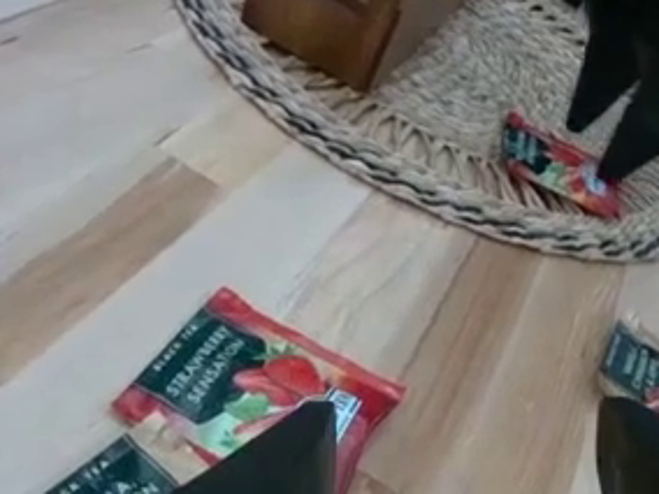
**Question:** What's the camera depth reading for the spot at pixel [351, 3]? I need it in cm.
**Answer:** 39.0 centimeters

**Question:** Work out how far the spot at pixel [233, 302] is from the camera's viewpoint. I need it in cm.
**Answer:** 27.9 centimeters

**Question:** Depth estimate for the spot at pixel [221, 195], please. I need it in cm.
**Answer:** 32.1 centimeters

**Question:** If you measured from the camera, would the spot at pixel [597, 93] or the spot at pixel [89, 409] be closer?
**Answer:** the spot at pixel [89, 409]

